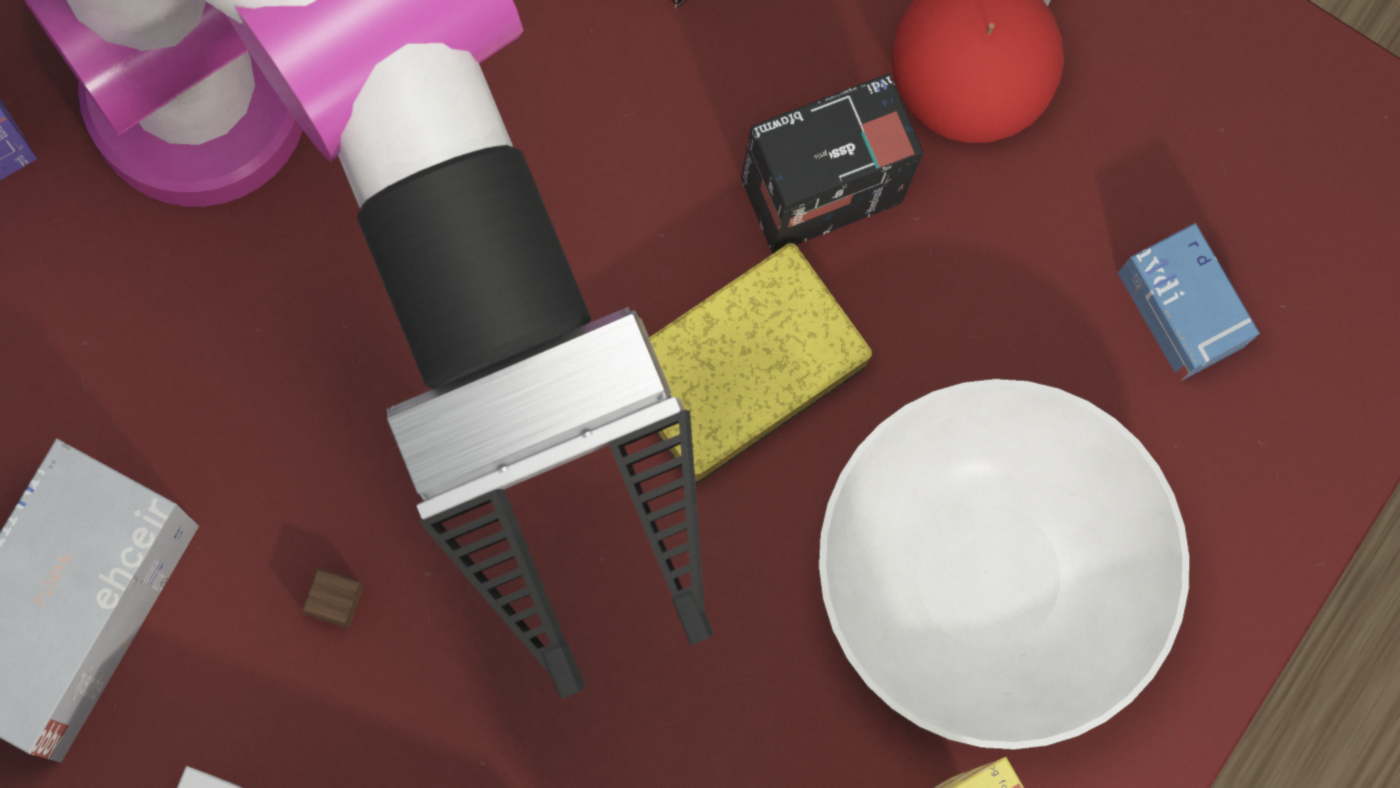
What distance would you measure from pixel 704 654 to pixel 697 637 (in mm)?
289

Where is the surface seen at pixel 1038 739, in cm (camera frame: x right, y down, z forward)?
(15.3, 15.6, 125.2)

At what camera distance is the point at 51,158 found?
4.405ft

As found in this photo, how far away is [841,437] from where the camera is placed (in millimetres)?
1331

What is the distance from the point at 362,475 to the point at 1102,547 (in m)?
0.354

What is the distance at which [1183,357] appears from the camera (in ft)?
4.320

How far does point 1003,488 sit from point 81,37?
0.479 metres

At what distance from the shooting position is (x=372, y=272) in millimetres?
1338

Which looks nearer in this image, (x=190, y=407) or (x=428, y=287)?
(x=428, y=287)

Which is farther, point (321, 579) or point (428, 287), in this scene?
point (321, 579)

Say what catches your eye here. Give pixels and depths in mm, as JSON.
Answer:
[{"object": "cube", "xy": [332, 598], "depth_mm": 1287}, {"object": "sponge", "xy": [756, 357], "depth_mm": 1305}]

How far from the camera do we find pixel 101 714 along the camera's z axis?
4.247 ft

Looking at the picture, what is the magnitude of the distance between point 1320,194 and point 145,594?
60.0 cm

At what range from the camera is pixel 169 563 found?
4.237ft

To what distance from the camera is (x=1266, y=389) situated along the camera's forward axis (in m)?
1.343

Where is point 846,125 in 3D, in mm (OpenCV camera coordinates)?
(67, -123, 1262)

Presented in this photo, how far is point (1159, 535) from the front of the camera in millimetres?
1288
